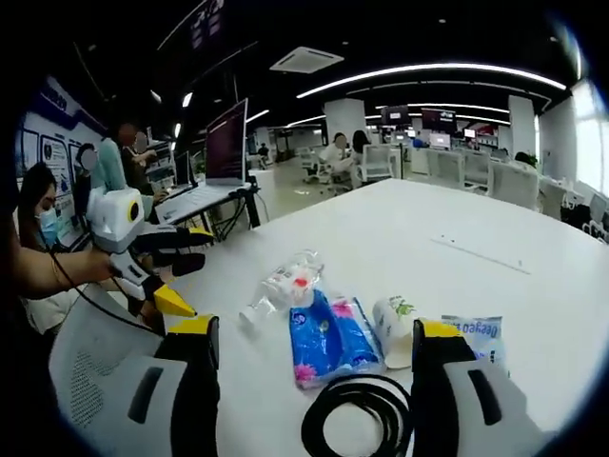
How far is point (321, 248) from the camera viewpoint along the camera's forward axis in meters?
0.467

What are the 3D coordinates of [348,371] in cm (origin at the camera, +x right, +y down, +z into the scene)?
(3.6, 13.8, 16.3)

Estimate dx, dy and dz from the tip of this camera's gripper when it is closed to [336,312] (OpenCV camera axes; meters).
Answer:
(0.023, 0.062, 0.149)

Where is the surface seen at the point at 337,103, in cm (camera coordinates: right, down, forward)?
(70.7, -374.4, 493.3)

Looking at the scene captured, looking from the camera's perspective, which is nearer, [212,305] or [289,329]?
[289,329]

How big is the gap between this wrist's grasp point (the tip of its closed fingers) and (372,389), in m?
0.132

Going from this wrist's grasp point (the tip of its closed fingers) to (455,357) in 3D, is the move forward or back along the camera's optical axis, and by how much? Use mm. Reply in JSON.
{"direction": "back", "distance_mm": 72}

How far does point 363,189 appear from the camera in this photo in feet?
2.943

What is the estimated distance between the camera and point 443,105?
157.95 inches

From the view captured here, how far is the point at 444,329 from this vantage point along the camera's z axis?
7.9 cm

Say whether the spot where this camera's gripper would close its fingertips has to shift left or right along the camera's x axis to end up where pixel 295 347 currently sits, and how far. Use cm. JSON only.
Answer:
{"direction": "left", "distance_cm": 3.4}

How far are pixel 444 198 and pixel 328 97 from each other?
5.658m

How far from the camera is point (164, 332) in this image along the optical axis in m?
0.252

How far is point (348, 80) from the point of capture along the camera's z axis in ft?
11.609

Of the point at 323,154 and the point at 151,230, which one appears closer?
the point at 151,230

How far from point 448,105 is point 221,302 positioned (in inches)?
256.91

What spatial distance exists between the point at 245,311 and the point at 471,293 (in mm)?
365

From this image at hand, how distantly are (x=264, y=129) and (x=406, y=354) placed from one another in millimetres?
6036

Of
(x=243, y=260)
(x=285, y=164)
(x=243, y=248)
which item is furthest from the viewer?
(x=285, y=164)

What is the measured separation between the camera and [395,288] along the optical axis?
311 millimetres

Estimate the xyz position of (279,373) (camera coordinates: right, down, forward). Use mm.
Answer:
(-41, 173, 199)

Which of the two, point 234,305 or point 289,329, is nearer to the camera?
point 289,329

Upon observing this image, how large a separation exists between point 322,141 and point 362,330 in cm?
591.6

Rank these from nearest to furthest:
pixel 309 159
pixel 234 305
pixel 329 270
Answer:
pixel 234 305 → pixel 329 270 → pixel 309 159

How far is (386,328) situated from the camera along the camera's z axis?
19.0 cm

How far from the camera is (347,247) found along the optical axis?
45.7cm

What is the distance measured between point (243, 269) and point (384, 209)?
480 mm
